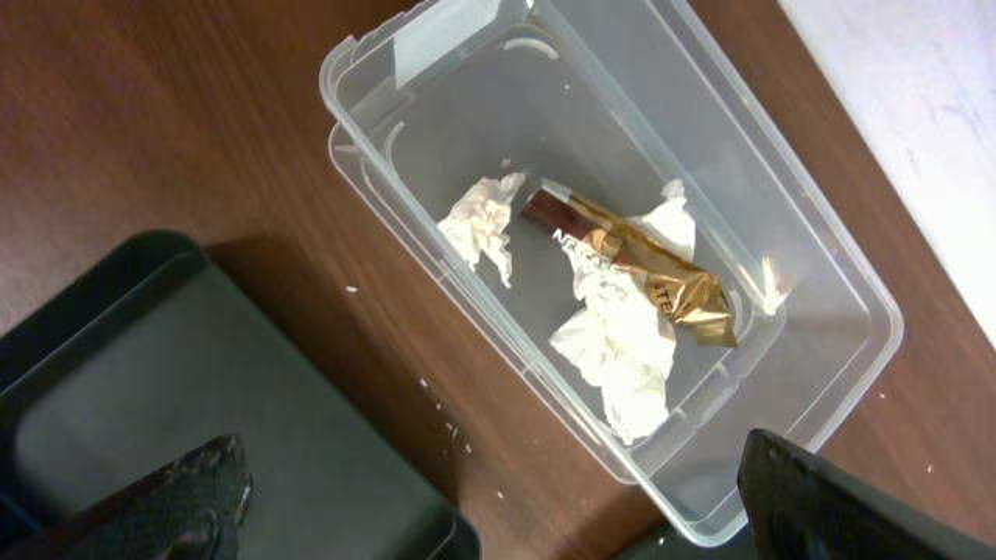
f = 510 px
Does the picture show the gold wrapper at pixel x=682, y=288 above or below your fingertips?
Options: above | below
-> above
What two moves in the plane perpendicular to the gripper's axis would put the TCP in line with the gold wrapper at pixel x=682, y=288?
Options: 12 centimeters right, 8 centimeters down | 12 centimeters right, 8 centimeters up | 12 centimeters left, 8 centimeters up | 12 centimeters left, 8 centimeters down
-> 12 centimeters right, 8 centimeters down
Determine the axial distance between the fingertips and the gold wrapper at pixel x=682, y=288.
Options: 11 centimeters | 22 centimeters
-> 22 centimeters
